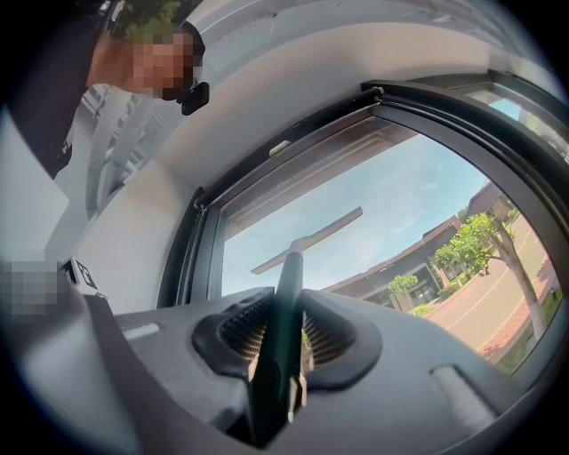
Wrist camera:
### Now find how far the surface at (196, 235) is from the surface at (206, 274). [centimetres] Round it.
13 cm.

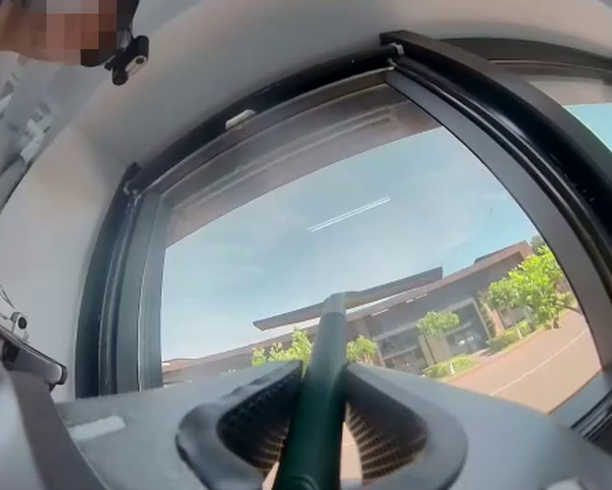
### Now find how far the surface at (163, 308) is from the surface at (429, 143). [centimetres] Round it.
73 cm.

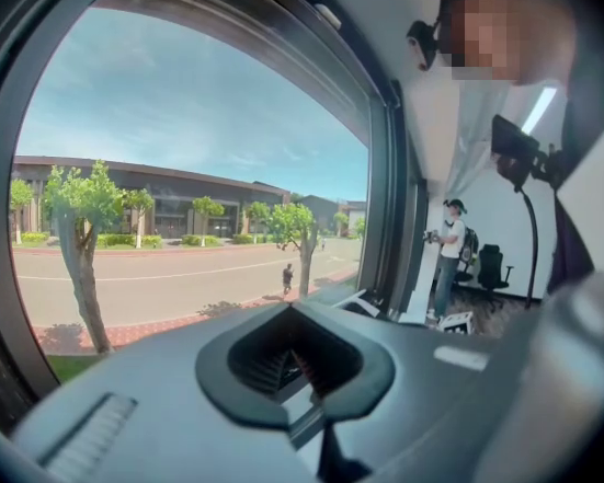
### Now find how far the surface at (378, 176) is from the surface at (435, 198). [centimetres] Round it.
235 cm.

